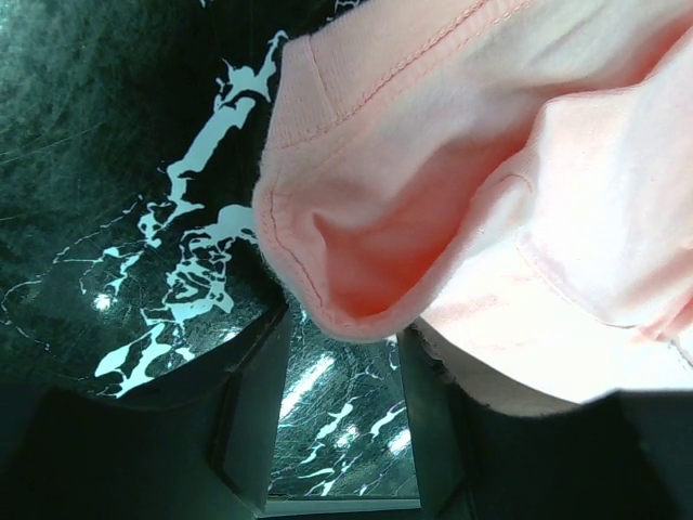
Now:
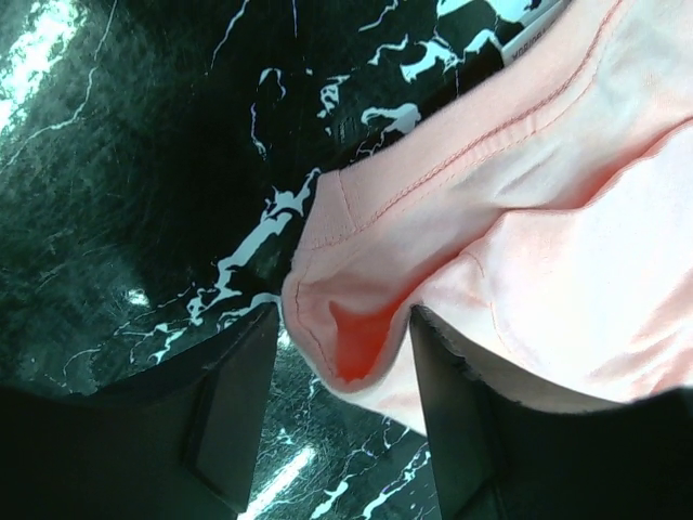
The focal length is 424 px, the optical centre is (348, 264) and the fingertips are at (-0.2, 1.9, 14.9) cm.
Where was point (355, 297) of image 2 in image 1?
[344, 207]
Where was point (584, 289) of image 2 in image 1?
[622, 187]
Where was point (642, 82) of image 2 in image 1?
out of view
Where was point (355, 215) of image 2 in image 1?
[335, 98]
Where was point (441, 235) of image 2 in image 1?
[451, 123]
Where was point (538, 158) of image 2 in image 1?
[583, 12]
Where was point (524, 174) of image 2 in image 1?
[563, 36]
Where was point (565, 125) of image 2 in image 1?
out of view
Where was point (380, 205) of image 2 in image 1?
[369, 83]
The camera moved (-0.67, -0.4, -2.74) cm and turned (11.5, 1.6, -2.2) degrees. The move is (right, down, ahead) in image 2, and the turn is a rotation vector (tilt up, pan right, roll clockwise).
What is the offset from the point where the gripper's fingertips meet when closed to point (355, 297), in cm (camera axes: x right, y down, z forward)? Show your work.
In image 1: (344, 207)
Lens distortion: small
Corrected for the turn = (344, 207) rotated by (-11.5, -1.6, 2.2) degrees = (333, 292)
Shift in x = 333 - 355 = -22 px
Pixels from centre = 333 - 348 = -15 px
Depth = (focal length * move right - pixels from centre * move ahead) / shift = (424 * (-0.67) - (-15) * (-2.74)) / (-22) = (-284.08 - 41.1) / (-22) = -325.18 / (-22) = 14.8 cm
Right of the camera = (x - centre x) * depth / focal length = (355 - 348) * 14.8 / 424 = 0.2 cm
Down from the camera = (y - centre y) * depth / focal length = (297 - 264) * 14.8 / 424 = 1.2 cm
Offset = (right, down, depth) - fingertips = (0.2, 1.2, 14.8) - (-0.2, 1.9, 14.9) = (0.4, -0.7, -0.1) cm
Would the fingertips close on that exact spot? yes
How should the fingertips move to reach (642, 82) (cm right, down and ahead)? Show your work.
In image 1: out of view, so can't triangulate
Estimated depth ≈ 15.5 cm
Right of the camera ≈ 10.9 cm
Down from the camera ≈ -6.7 cm
Offset = (right, down, depth) - fingertips = (10.9, -6.7, 15.5) - (-0.2, 1.9, 14.9) = (11.1, -8.6, 0.6) cm
Would the fingertips close on that exact spot? no
